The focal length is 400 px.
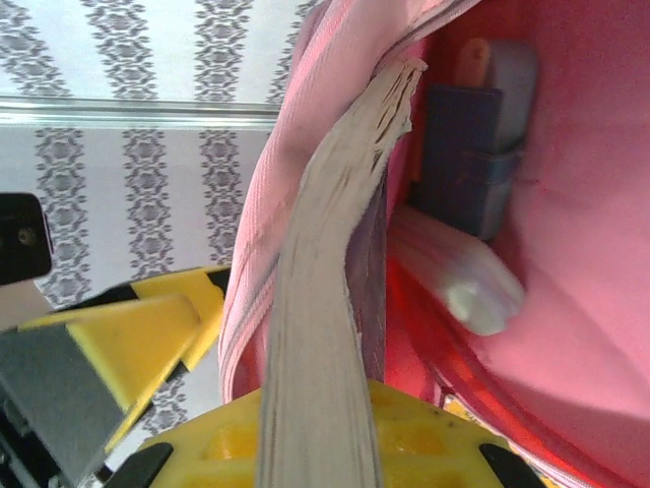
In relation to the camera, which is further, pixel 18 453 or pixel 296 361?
pixel 18 453

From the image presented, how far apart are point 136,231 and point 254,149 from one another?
0.895 ft

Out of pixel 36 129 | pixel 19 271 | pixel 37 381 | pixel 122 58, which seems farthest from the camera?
pixel 36 129

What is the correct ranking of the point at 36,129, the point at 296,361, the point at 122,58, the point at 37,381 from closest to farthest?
1. the point at 296,361
2. the point at 37,381
3. the point at 122,58
4. the point at 36,129

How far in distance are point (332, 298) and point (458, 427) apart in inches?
1.23

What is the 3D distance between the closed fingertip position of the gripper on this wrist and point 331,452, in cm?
3.9

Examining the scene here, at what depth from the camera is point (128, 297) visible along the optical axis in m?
0.213

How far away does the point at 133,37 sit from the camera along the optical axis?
0.560 meters

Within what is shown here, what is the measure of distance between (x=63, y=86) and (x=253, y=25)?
339 millimetres

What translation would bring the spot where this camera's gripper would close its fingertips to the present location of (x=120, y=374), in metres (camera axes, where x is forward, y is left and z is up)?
(0.037, 0.068, -0.006)

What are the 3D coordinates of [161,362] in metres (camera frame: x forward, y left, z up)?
(0.140, 0.057, -0.040)

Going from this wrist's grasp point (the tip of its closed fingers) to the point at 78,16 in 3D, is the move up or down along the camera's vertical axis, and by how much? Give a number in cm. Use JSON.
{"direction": "up", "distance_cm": 33.4}

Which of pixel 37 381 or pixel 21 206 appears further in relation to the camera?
pixel 21 206

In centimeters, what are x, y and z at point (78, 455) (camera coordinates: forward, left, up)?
(13.3, 8.3, -7.0)

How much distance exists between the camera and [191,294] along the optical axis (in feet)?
0.680

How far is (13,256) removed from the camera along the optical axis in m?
0.183

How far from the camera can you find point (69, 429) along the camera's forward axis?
132mm

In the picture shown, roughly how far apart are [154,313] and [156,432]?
635mm

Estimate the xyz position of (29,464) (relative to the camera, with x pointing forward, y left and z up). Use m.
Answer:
(0.143, 0.107, -0.078)

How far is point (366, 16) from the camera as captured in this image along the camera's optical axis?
0.350 feet

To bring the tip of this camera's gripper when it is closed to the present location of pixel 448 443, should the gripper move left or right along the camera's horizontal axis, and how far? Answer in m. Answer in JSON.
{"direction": "right", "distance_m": 0.020}

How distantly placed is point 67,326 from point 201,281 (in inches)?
3.32

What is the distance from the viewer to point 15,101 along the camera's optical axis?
25.84 inches

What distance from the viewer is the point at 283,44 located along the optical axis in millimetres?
616

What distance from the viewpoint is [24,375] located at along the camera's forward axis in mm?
130

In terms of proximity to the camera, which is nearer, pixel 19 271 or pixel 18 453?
pixel 18 453

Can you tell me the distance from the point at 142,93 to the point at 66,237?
281mm
